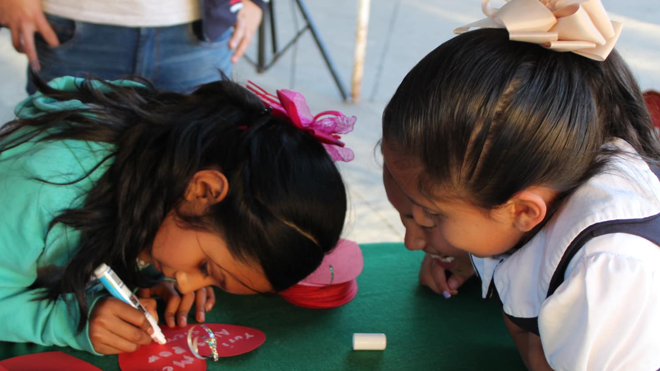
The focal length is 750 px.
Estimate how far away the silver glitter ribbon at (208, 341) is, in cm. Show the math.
Endpoints: (202, 324), (202, 358)
Physical span ≈ 5.6 cm
Apparent span = 358 − 324 = 34 px
Depth = focal length × physical span ÷ apparent span = 750 × 5.6 ÷ 34 = 123.5 cm
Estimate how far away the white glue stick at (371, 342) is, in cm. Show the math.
Endpoints: (352, 341), (386, 341)
Physical span ≈ 5.7 cm
Apparent span = 386 − 352 = 34 px
Depth = focal length × physical span ÷ apparent span = 750 × 5.7 ÷ 34 = 125.7 cm
